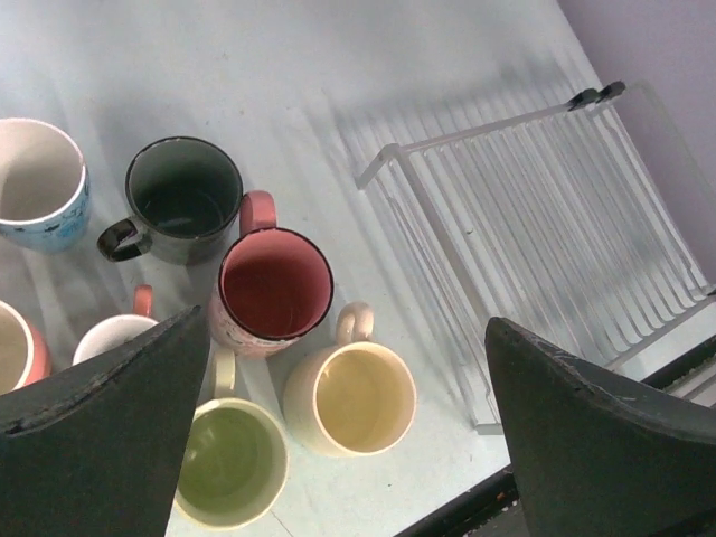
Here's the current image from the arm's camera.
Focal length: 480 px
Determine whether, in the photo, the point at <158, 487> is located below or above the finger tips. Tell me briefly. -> The point at <158, 487> appears below the finger tips in the photo.
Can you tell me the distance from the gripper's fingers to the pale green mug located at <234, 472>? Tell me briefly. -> My estimate: 285mm.
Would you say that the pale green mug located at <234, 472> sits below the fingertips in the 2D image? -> Yes.
